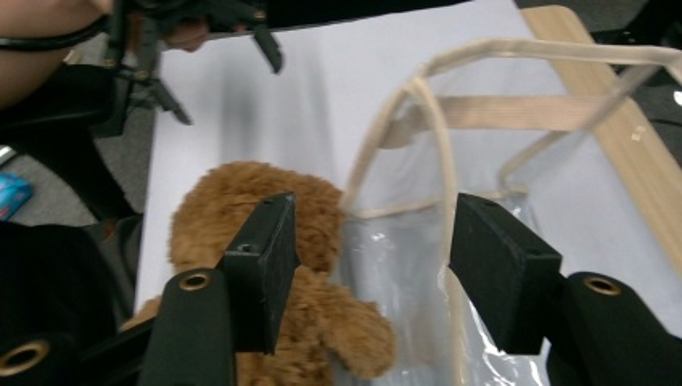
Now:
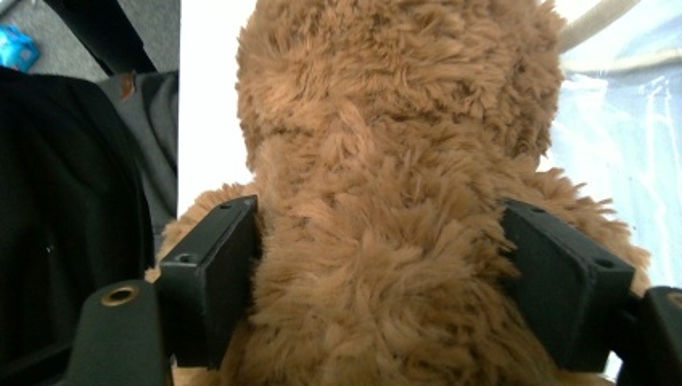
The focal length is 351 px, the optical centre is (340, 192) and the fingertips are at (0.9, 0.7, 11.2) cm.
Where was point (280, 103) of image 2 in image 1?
[185, 249]
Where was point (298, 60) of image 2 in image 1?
[192, 229]
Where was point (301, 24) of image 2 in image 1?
[197, 216]
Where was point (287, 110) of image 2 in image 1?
[187, 252]
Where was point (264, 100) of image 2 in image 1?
[179, 247]
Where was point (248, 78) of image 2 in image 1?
[174, 237]
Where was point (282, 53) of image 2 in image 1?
[186, 226]
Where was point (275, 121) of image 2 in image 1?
[183, 258]
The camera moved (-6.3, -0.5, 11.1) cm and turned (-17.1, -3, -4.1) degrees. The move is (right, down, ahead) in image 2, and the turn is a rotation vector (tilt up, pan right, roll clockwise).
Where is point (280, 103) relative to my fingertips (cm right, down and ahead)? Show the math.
In image 1: (185, 249)
Lens distortion: small
Corrected for the turn = (185, 249) rotated by (17.1, 3, 4.1) degrees = (207, 133)
Parallax in x = 207 − 280 = -73 px
Pixels from centre = 207 − 340 = -133 px
Depth = (focal length × move right − pixels from centre × move ahead) / parallax = (351 × (-6.3) − (-133) × 11.1) / (-73) = (-2211.3 − (-1476.3)) / (-73) = -735 / (-73) = 10.1 cm
Right of the camera = (x − centre x) × depth / focal length = (280 − 340) × 10.1 / 351 = -1.7 cm
Down from the camera = (y − centre y) × depth / focal length = (103 − 192) × 10.1 / 351 = -2.6 cm
Offset = (right, down, depth) − fingertips = (-1.7, -2.6, 10.1) − (0.9, 0.7, 11.2) = (-2.6, -3.3, -1.1) cm
Between the fingers? no
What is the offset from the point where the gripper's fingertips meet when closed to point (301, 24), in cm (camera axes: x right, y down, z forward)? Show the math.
In image 1: (197, 216)
Lens distortion: small
Corrected for the turn = (197, 216) rotated by (17.1, 3, 4.1) degrees = (217, 100)
Parallax in x = 217 − 301 = -84 px
Pixels from centre = 217 − 340 = -123 px
Depth = (focal length × move right − pixels from centre × move ahead) / parallax = (351 × (-6.3) − (-123) × 11.1) / (-84) = (-2211.3 − (-1365.3)) / (-84) = -846 / (-84) = 10.1 cm
Right of the camera = (x − centre x) × depth / focal length = (301 − 340) × 10.1 / 351 = -1.1 cm
Down from the camera = (y − centre y) × depth / focal length = (24 − 192) × 10.1 / 351 = -4.8 cm
Offset = (right, down, depth) − fingertips = (-1.1, -4.8, 10.1) − (0.9, 0.7, 11.2) = (-2.0, -5.5, -1.1) cm
Between the fingers? no
